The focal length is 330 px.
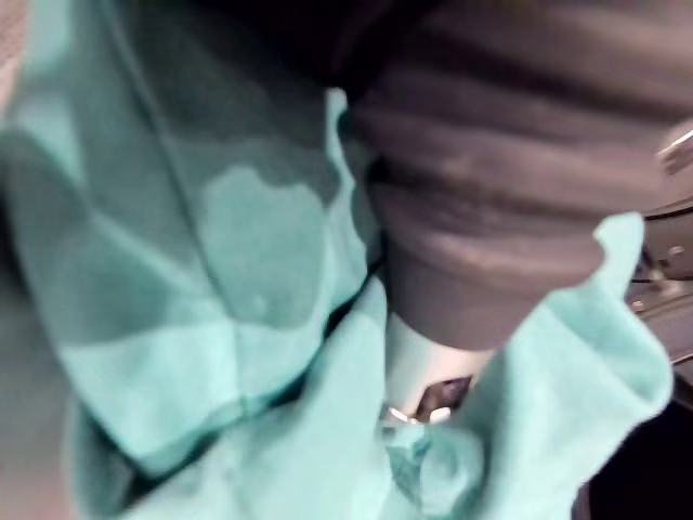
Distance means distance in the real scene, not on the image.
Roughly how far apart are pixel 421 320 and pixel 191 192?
5.8 centimetres

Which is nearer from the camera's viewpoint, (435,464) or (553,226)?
(553,226)

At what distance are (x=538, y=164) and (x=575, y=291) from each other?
0.190ft

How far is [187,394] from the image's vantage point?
6.3 cm

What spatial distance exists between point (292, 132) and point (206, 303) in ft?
0.14

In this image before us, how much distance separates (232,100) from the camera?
0.242 feet

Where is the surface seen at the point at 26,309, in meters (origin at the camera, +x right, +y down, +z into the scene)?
(-0.098, 0.012, 0.097)

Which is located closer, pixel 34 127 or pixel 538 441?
pixel 34 127

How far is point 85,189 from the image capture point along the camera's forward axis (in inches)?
2.50

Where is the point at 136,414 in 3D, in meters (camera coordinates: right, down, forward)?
(-0.040, 0.027, 0.060)

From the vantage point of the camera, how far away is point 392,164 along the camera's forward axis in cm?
6.5

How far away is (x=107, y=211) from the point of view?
0.210ft

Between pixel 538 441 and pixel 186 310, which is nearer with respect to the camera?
pixel 186 310

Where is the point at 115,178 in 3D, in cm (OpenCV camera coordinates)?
(-4.8, -1.8, 6.5)

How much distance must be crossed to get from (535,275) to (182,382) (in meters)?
0.07

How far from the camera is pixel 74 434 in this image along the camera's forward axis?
68 mm

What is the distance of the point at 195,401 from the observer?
63 mm

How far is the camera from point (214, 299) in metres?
0.07

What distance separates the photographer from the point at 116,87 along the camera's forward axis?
6.7 cm

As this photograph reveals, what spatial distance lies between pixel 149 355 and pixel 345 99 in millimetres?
62

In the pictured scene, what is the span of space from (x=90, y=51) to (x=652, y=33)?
0.10 meters
